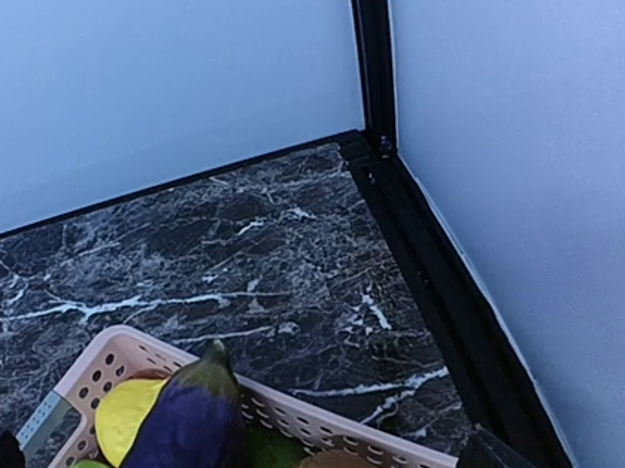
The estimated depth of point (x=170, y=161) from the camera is 56.0 centimeters.
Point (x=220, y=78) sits 50.9 centimeters from the camera.
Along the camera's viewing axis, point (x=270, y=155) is 57.8 centimeters out.
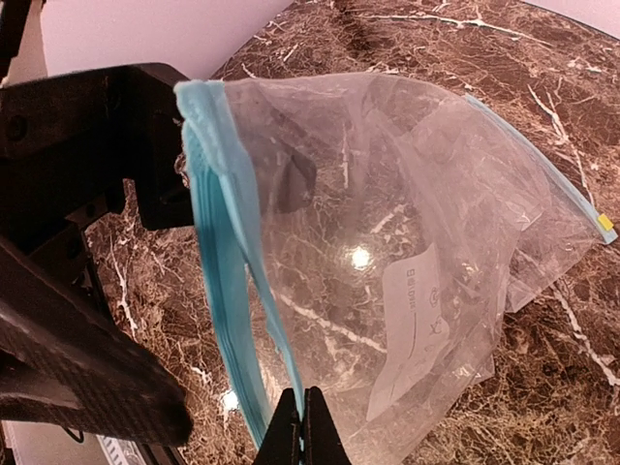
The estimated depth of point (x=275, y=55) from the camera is 46.4 centimeters.
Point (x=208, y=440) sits 27.3 centimeters from the camera.
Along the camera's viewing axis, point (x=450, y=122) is 28.2 centimeters out.
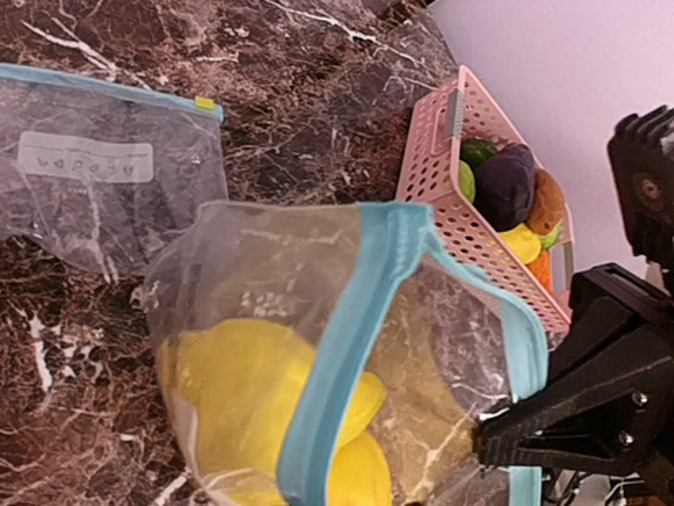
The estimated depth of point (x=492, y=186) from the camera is 46.7 centimeters.
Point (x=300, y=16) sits 44.8 centimeters from the camera.
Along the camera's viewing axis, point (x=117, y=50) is 28.7 centimeters out.
